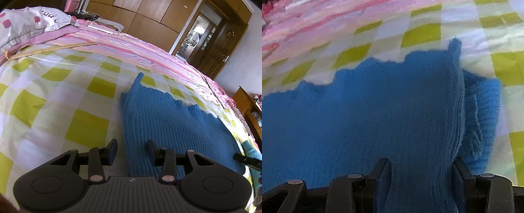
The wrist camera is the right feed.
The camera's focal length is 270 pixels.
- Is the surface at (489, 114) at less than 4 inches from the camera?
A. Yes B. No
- B
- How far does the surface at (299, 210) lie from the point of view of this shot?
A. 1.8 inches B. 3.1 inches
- B
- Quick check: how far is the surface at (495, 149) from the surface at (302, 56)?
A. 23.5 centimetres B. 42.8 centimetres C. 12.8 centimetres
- B
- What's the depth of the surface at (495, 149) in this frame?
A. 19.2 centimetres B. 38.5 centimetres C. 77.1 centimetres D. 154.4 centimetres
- A
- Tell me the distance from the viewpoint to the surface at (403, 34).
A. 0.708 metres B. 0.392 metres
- B
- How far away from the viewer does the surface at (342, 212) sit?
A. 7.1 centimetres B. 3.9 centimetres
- A
